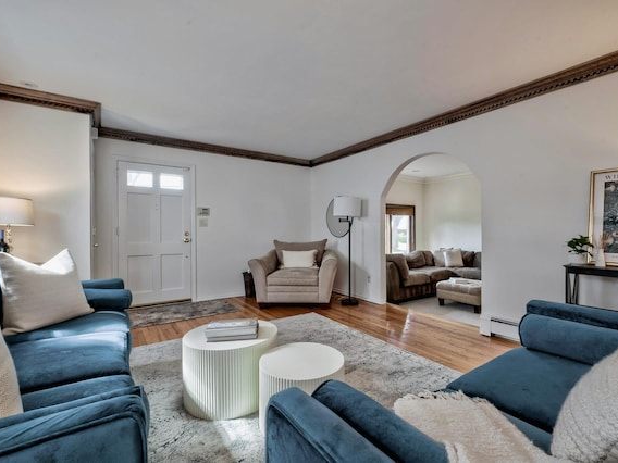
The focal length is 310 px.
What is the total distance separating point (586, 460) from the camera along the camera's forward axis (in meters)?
0.61

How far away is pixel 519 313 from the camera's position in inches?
112

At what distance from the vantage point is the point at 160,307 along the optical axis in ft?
14.2

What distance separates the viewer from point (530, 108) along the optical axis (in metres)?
2.75

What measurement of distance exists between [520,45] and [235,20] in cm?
199

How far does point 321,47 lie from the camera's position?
2.23m

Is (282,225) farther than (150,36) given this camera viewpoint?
Yes

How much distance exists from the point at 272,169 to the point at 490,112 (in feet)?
11.2

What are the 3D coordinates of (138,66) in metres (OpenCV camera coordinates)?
(-1.38, -1.34, 2.55)

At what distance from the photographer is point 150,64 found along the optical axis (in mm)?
2517

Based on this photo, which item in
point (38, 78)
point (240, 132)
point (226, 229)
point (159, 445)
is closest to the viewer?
point (159, 445)

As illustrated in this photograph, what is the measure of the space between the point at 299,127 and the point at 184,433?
11.1 ft

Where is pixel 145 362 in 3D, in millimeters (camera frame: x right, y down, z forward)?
(-1320, 1062, 2540)

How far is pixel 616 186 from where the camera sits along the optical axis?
2.27m

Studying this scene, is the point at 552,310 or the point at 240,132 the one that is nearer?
the point at 552,310

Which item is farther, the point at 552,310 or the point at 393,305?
the point at 393,305

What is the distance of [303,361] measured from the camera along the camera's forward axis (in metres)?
1.71

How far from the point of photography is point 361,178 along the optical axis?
469 centimetres

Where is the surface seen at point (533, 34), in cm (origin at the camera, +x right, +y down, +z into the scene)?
(152, -134, 202)

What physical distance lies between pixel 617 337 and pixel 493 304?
5.85 feet

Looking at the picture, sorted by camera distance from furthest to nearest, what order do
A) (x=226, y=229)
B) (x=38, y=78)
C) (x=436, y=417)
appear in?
(x=226, y=229)
(x=38, y=78)
(x=436, y=417)

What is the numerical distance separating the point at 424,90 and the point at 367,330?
2.48 m

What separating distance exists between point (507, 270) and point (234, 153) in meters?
4.07
